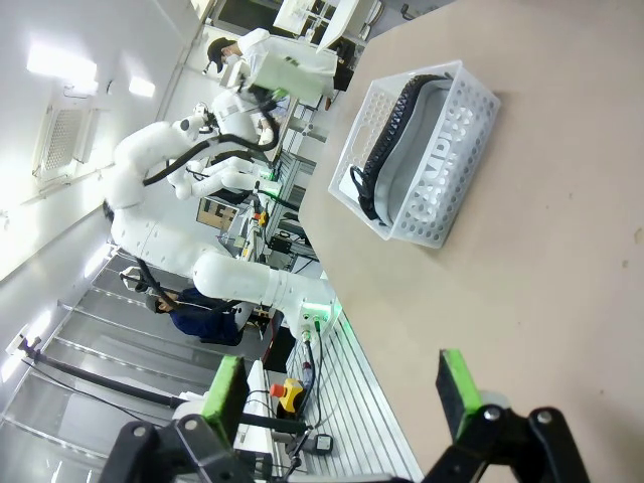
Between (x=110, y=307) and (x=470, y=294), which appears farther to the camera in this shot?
(x=110, y=307)

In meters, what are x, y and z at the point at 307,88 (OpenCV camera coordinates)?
(-0.035, -0.392, 0.828)

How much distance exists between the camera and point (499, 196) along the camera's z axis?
337mm

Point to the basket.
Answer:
(439,173)

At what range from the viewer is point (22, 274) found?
214.0 centimetres

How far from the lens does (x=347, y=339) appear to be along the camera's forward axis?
2.689 feet

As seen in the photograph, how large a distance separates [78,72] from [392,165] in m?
2.669

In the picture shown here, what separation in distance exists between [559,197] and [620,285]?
0.100 metres

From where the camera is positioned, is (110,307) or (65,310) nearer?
(65,310)

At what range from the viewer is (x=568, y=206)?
0.823 feet

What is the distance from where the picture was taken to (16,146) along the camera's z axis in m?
1.579

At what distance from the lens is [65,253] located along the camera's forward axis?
2.838 m

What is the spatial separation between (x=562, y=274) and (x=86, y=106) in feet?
10.143

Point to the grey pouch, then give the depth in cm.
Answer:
(408,144), 40.2 cm

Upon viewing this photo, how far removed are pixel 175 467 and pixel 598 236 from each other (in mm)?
293

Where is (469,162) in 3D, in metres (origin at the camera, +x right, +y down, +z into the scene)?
(0.167, -0.097, 0.380)

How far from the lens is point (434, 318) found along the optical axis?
0.381 m

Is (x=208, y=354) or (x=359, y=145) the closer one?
(x=359, y=145)

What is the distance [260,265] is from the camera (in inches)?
37.49
